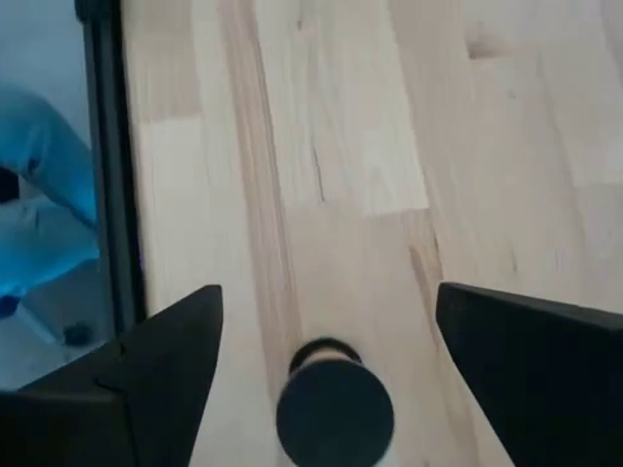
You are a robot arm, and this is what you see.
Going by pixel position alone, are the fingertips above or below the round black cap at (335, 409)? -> Above
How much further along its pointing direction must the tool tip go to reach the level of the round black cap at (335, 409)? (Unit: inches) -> Approximately 1.3 in
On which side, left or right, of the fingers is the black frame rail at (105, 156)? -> Left
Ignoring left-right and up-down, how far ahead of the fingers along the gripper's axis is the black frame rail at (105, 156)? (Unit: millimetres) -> Approximately 189 mm
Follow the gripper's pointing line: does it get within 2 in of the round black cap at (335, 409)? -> Nope
